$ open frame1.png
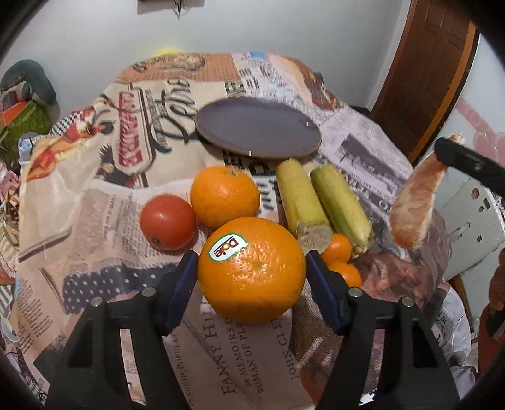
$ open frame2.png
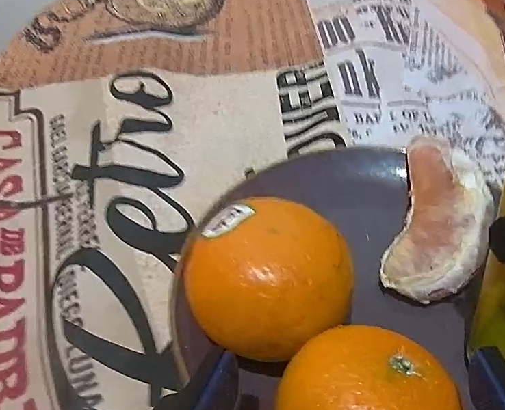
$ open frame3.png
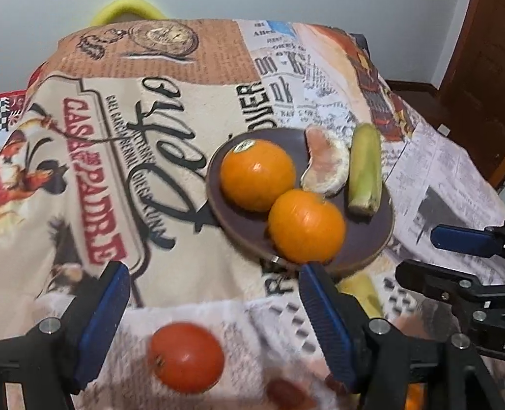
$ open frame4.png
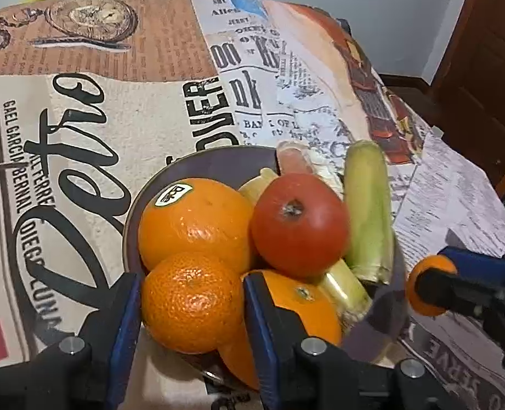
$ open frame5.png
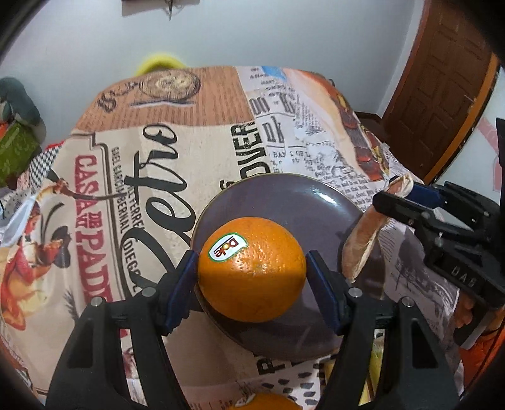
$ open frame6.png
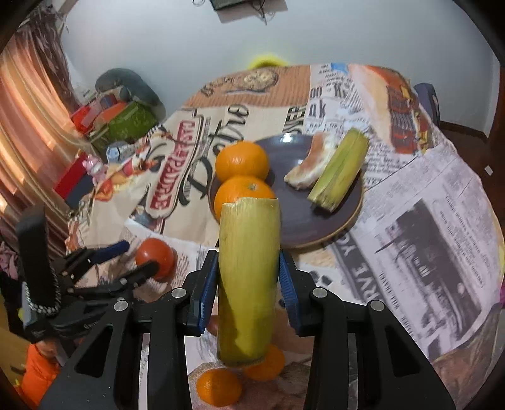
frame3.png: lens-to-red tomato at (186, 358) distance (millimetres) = 154
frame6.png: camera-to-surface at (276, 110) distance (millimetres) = 379
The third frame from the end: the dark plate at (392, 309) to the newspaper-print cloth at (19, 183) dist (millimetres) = 285
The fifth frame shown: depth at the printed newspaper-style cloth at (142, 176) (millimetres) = 214
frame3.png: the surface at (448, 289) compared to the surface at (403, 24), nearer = surface at (448, 289)
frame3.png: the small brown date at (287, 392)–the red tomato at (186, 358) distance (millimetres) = 82
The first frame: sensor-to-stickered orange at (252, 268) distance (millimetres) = 93
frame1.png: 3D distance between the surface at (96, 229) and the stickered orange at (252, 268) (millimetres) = 157
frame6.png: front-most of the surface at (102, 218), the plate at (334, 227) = plate at (334, 227)
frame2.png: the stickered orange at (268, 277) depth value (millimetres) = 145
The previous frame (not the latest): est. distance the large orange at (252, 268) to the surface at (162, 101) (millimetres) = 329
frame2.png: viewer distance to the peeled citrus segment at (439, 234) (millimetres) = 189
